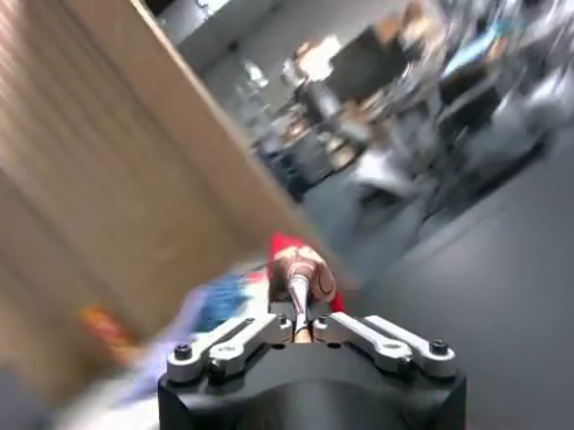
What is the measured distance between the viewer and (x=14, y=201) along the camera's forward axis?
1.317 m

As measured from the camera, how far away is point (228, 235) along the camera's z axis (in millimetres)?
1424

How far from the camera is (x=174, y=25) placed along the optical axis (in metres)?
5.455

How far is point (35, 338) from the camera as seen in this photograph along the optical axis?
1.520 m

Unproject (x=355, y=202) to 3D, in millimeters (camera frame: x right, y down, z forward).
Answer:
(744, -132, 4157)

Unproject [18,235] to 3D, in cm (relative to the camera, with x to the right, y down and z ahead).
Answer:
(-102.8, 7.8, 144.6)

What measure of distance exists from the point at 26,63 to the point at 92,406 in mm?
1079

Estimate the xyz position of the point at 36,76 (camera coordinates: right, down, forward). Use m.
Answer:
(-0.812, -0.449, 1.229)

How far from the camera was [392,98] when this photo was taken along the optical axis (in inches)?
107.68

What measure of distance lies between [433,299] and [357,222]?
313.4 cm

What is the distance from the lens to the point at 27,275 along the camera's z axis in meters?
1.547

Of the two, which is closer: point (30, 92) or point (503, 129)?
point (30, 92)

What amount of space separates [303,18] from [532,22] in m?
6.082

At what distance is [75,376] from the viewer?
1.546 m

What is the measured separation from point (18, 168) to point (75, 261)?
0.356m

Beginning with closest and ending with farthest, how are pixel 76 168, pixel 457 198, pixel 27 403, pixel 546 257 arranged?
pixel 546 257 < pixel 27 403 < pixel 76 168 < pixel 457 198

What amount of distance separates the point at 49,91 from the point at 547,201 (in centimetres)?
139.4

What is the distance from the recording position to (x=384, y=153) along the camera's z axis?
356.3 cm

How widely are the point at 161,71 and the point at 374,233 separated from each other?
7.817 ft

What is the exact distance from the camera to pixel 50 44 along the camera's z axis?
1233 mm

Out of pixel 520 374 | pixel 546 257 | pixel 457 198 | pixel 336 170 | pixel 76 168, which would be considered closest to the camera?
pixel 520 374

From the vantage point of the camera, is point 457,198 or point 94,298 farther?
point 457,198

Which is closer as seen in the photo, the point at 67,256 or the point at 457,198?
the point at 67,256
